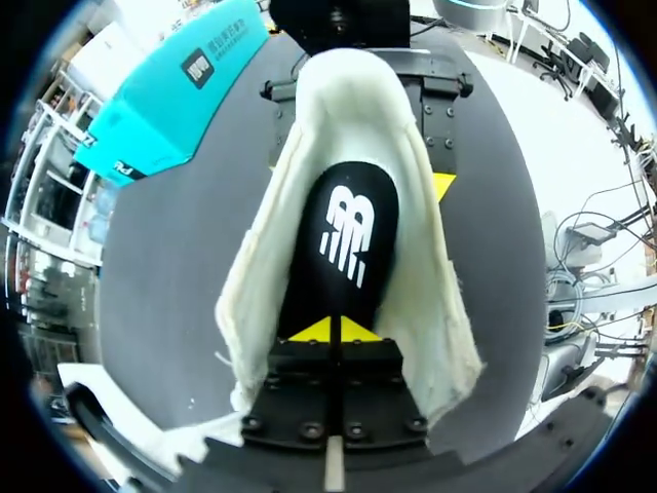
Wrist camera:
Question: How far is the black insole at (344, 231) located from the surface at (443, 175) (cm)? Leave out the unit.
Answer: 6.9

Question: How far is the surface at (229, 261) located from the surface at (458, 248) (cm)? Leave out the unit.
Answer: 19.6

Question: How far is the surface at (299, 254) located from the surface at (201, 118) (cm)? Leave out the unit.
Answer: 27.0

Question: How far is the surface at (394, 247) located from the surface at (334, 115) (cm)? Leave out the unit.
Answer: 8.3

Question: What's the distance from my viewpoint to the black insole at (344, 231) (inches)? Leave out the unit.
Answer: 5.1

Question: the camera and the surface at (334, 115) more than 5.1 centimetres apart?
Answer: yes

